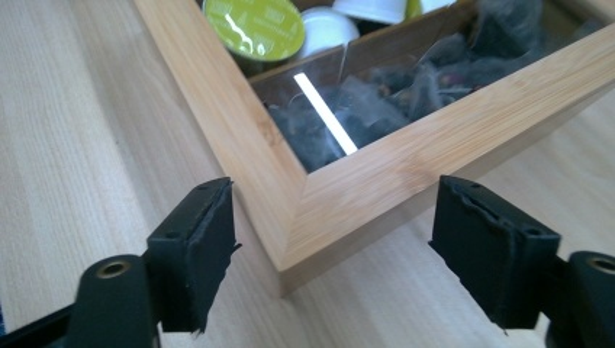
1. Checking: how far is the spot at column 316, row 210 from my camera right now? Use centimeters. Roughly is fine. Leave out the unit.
11
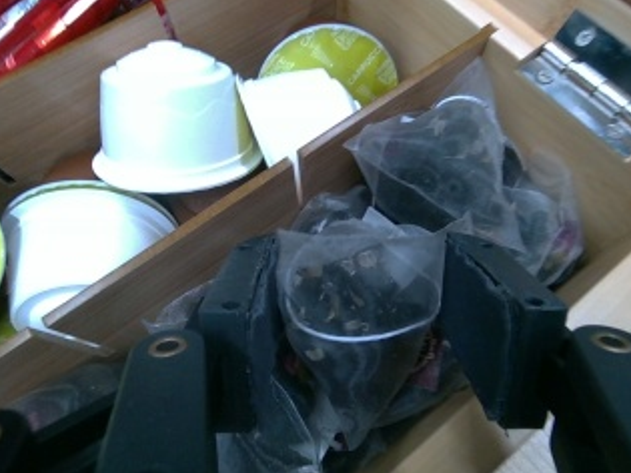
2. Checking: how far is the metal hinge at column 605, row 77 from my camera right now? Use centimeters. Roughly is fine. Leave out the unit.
12
